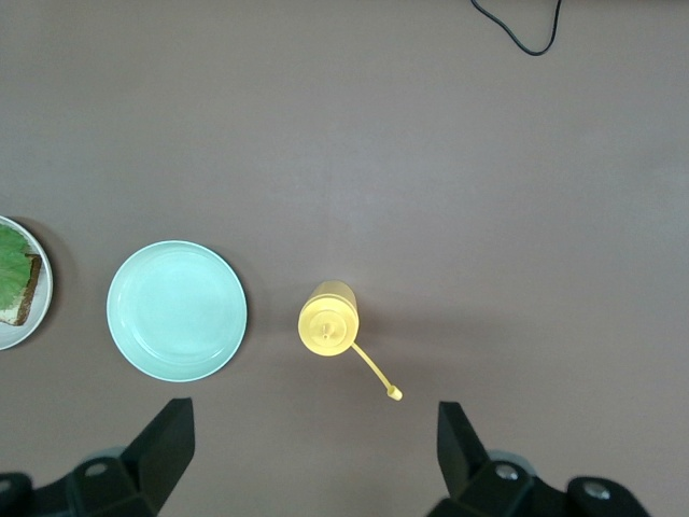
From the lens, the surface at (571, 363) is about 59 cm away.
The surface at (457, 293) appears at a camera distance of 59 cm.
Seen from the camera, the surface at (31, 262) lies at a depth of 59 cm.
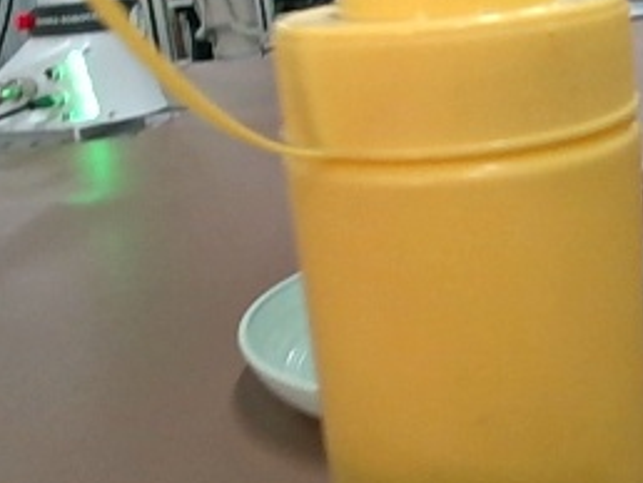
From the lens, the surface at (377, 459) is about 16 cm away.
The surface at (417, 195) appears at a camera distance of 14 cm.
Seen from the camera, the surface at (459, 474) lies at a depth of 16 cm.
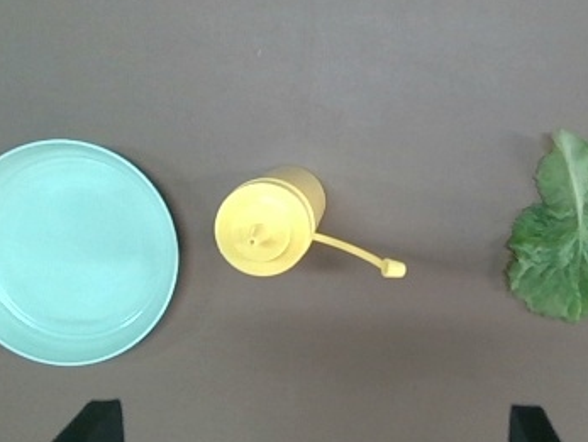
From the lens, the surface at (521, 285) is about 57 cm away.
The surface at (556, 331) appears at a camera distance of 58 cm.
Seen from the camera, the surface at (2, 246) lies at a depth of 61 cm.
